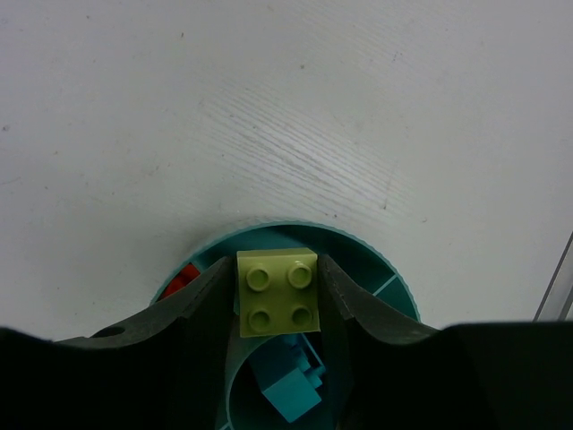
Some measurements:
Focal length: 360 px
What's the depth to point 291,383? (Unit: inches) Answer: 6.1 in
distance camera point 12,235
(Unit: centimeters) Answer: 23.2 cm
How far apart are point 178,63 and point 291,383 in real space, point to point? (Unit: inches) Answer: 8.5 in
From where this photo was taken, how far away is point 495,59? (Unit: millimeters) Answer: 291 mm
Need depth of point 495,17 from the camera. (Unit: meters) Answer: 0.288 m
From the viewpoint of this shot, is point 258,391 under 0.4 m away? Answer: yes
